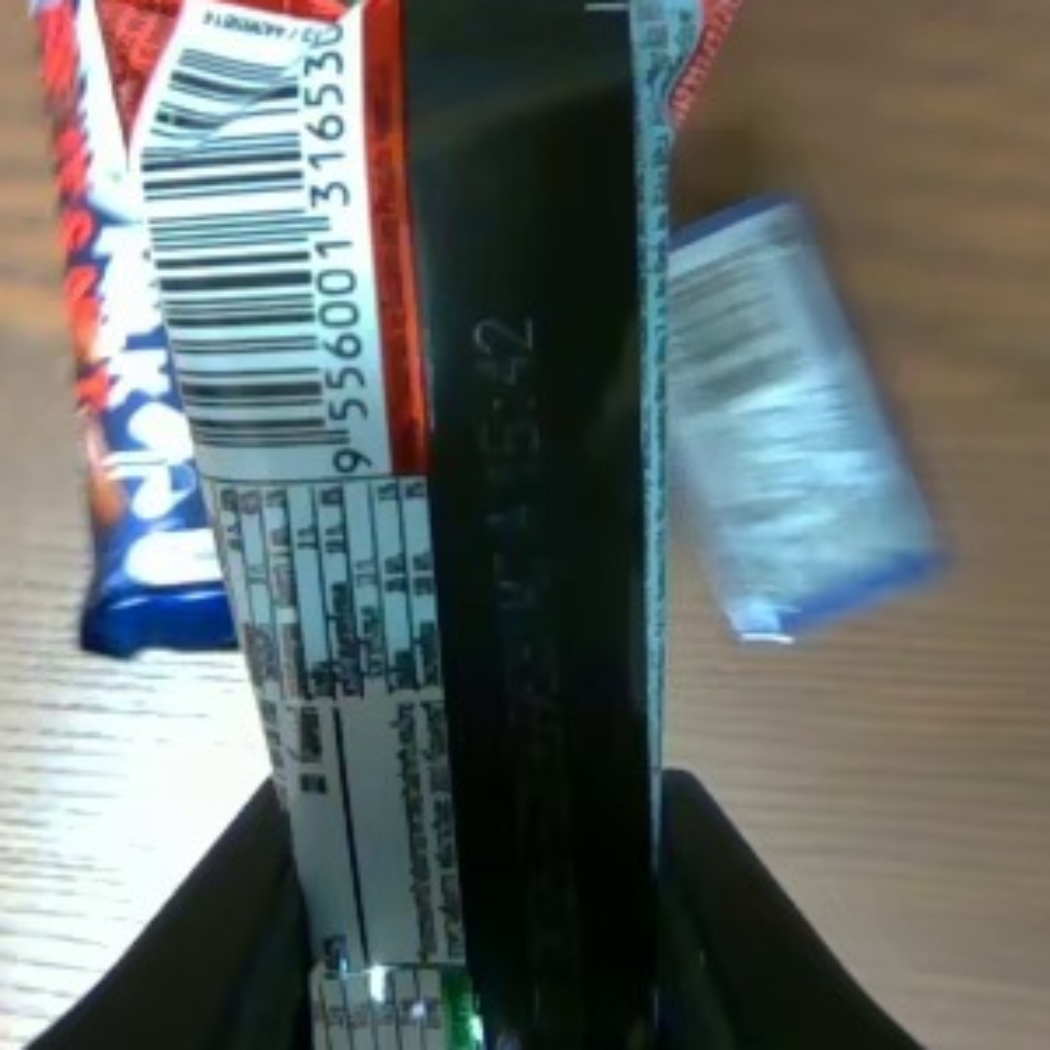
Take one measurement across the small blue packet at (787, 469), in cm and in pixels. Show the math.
True size: about 7.6 cm
Opposite edges: (689, 229), (846, 611)
Size in pixels = sqrt((846 - 689)^2 + (611 - 229)^2) = 413 px
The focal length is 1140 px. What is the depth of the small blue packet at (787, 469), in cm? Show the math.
Distance from the camera = focal length * true size / size in pixels = 1140 * 7.6 / 413 = 21.0 cm
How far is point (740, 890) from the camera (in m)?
0.07
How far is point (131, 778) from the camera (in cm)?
23.9
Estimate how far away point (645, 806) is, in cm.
7.2
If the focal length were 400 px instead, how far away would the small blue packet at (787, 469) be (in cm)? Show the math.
Distance from the camera = focal length * true size / size in pixels = 400 * 7.6 / 413 = 7.4 cm
